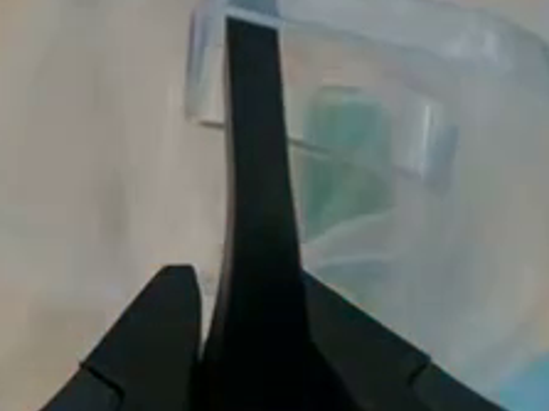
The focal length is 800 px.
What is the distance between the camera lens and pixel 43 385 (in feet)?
1.255

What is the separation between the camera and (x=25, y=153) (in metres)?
0.422

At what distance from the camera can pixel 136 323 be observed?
0.083 m

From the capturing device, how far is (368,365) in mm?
77

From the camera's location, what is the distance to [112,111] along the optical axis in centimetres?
43.6

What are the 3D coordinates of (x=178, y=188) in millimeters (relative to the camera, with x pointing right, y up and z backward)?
(-52, 9, -426)

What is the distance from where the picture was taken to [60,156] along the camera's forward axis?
423mm

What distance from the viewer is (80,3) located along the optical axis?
1.501 feet

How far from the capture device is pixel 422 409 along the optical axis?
2.74 inches

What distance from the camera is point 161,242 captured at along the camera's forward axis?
0.415 meters
